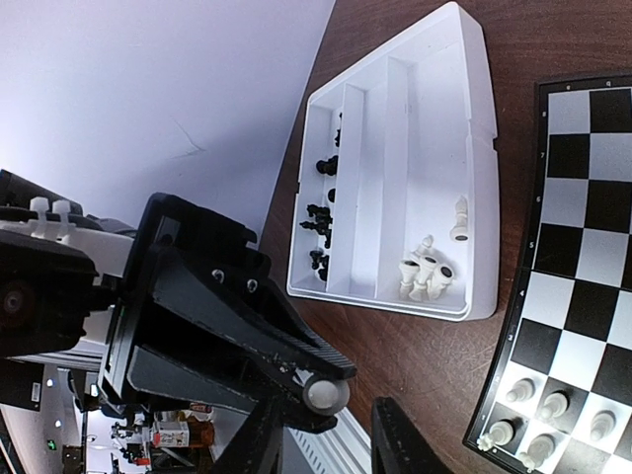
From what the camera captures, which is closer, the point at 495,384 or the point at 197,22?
the point at 495,384

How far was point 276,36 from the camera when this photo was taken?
0.561 meters

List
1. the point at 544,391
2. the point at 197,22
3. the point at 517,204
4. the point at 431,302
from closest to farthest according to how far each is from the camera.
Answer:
the point at 544,391 → the point at 517,204 → the point at 431,302 → the point at 197,22

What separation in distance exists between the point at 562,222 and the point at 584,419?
126 millimetres

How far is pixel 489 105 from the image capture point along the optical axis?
24.2 centimetres

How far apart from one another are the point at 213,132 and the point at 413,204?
41.8cm

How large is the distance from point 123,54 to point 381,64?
0.443 metres

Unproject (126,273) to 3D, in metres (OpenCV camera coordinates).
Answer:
(-0.084, 0.017, 0.128)

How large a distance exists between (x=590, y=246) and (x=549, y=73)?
0.142 meters

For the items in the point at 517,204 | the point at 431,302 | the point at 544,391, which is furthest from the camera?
the point at 431,302

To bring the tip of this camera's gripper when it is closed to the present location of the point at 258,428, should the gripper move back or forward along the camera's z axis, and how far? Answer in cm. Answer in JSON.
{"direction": "back", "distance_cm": 1.9}

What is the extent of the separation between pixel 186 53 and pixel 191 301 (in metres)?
0.560

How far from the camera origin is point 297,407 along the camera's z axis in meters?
0.099

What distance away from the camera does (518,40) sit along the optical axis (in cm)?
22.6

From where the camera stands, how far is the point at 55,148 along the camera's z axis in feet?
1.480

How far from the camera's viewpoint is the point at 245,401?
0.100 m

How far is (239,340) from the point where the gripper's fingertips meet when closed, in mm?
37

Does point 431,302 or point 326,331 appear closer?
point 431,302

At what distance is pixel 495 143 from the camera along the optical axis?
24.6 cm

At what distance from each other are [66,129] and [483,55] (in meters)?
0.626

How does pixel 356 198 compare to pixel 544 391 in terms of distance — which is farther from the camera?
pixel 356 198

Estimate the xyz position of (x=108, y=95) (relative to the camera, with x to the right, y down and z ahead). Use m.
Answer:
(-0.371, -0.242, 0.468)

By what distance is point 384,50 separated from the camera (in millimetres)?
325

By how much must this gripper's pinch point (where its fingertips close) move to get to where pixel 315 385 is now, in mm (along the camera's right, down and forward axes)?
(-3, -7, 6)

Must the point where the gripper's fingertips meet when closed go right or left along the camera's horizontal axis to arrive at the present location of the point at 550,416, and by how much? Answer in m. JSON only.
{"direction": "right", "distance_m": 0.141}

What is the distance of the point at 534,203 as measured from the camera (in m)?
0.197

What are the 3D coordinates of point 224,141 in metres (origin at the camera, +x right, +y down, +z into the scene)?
(-0.179, -0.171, 0.590)
